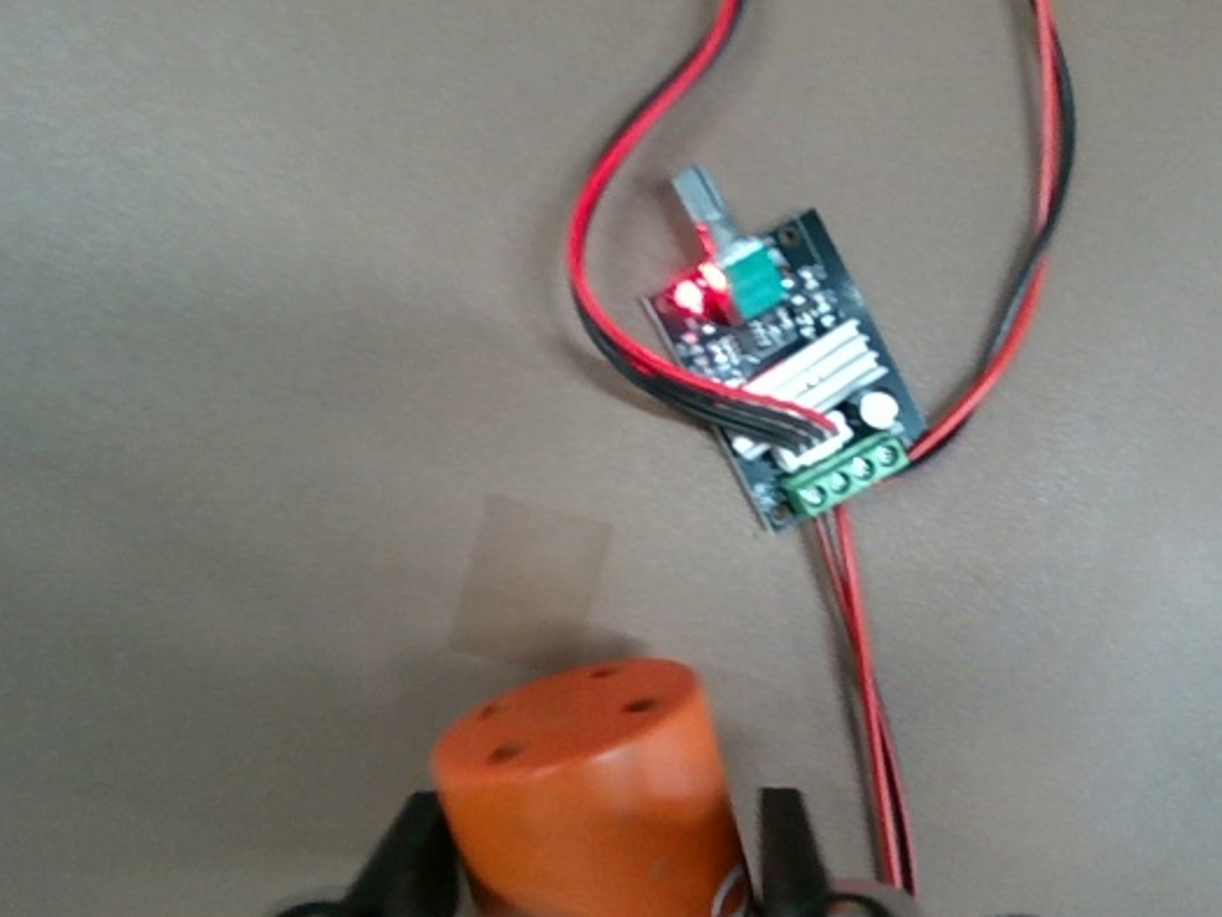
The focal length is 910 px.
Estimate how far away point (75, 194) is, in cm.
14.9
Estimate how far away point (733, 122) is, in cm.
16.5
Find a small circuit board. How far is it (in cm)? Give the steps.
Location: (768, 320)
Edges: (683, 172), (857, 492)
Size in pixels = sqrt((857 - 683)^2 + (492 - 172)^2) = 364 px
Actual size ≈ 6.5 cm
Distance = focal length * actual size / size in pixels = 910 * 6.5 / 364 = 16.2 cm
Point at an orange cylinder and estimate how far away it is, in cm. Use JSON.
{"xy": [581, 782], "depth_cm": 12.5}
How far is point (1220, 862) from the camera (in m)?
0.20
